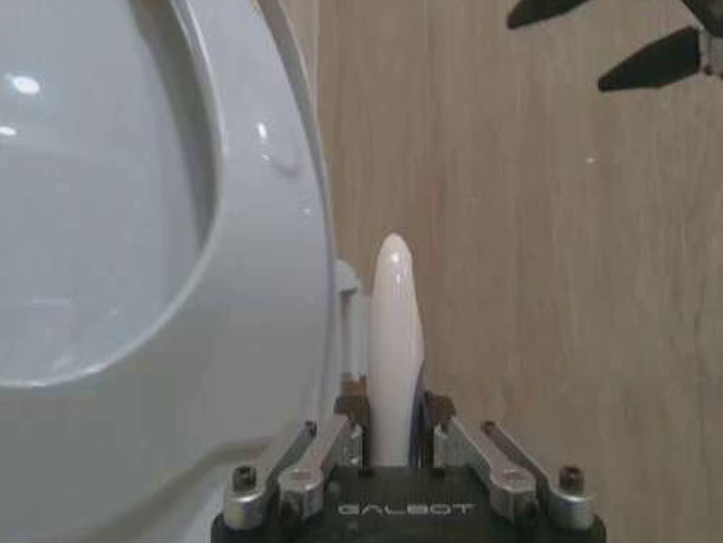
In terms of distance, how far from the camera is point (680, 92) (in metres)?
0.476

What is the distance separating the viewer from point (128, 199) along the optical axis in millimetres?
343

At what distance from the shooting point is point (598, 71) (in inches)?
20.86

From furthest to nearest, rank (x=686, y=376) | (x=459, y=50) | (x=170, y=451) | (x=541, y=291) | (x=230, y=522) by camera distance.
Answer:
(x=459, y=50), (x=541, y=291), (x=686, y=376), (x=170, y=451), (x=230, y=522)

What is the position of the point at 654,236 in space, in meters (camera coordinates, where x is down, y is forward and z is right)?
(-0.026, 0.478, 0.297)

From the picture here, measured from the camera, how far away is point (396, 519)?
11.5cm

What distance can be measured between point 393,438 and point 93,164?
271 mm

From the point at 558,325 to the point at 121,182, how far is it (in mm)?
448

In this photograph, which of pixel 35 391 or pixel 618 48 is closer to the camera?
pixel 35 391

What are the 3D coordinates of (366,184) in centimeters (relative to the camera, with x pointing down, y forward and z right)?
(-10.7, 78.5, 0.8)

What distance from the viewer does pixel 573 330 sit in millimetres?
529

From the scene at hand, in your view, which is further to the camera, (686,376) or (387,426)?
(686,376)

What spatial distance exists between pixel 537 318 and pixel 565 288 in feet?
0.141

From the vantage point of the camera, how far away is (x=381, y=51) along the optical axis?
30.93 inches

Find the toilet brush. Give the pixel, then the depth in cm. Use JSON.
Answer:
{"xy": [396, 342], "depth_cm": 17.8}

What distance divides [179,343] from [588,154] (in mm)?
456

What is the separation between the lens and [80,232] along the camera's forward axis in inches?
12.47

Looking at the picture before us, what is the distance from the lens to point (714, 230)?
44.5 cm
